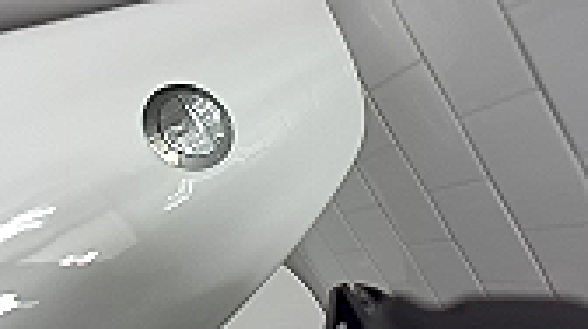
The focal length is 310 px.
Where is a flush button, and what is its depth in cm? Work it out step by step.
Location: (187, 124)
Endpoints: (145, 127), (232, 127)
Size in the image = 232 - 145 = 87 px
Physical size ≈ 5.5 cm
Distance = focal length · physical size / size in the image = 310 · 5.5 / 87 = 19.6 cm
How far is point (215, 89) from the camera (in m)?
0.219
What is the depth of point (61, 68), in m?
0.168
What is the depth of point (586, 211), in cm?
31.2
